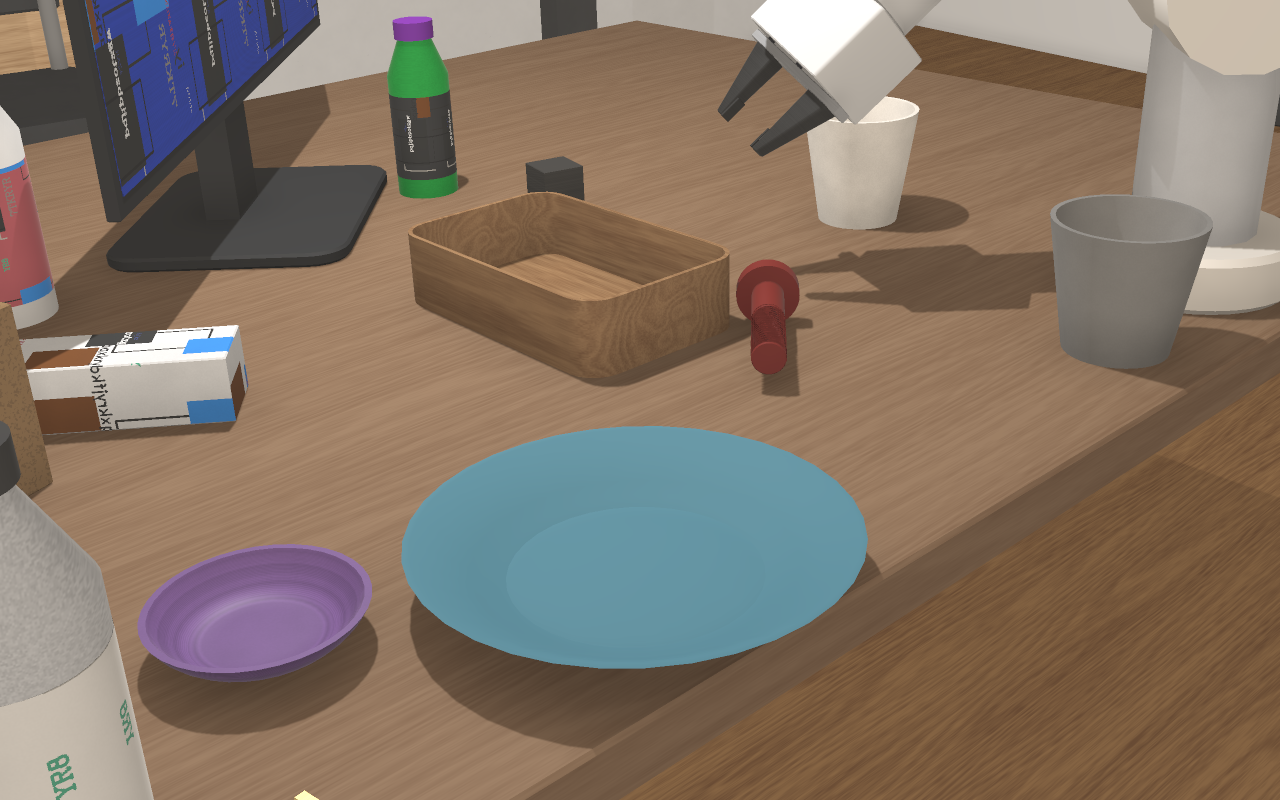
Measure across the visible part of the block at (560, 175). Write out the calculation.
Actual size ≈ 4.4 cm
Edge pixels: (526, 171), (583, 179)
Apparent size = √((583 − 526)² + (179 − 171)²) = 58 px
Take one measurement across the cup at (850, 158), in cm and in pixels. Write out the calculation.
Actual size ≈ 6.9 cm
Edge pixels: (809, 150), (905, 170)
Apparent size = √((905 − 809)² + (170 − 150)²) = 98 px
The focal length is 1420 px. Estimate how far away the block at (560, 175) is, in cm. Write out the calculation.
Distance from the camera = focal length × actual size / apparent size = 1420 × 4.4 / 58 = 107.7 cm
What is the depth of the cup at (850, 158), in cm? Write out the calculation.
Distance from the camera = focal length × actual size / apparent size = 1420 × 6.9 / 98 = 100.0 cm
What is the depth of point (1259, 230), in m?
0.879
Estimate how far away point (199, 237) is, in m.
1.008
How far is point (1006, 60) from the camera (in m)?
4.308
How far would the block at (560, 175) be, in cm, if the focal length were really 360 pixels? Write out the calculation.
Distance from the camera = focal length × actual size / apparent size = 360 × 4.4 / 58 = 27.3 cm
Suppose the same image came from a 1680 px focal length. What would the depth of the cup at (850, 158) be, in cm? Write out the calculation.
Distance from the camera = focal length × actual size / apparent size = 1680 × 6.9 / 98 = 118.3 cm
